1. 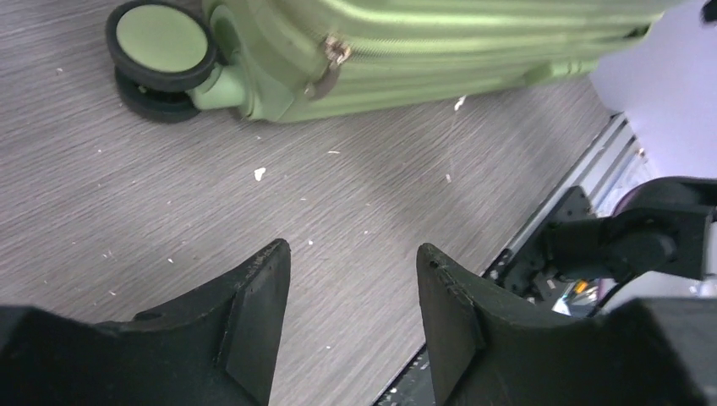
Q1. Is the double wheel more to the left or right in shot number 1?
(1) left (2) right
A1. (1) left

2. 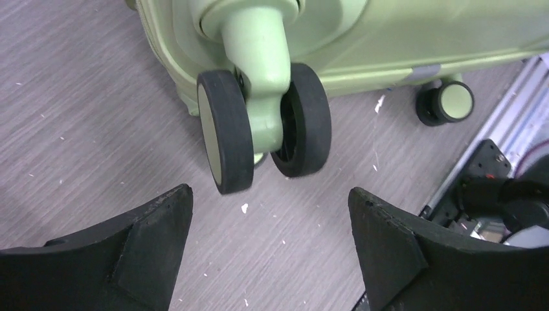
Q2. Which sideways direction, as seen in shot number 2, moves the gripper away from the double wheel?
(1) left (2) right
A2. (1) left

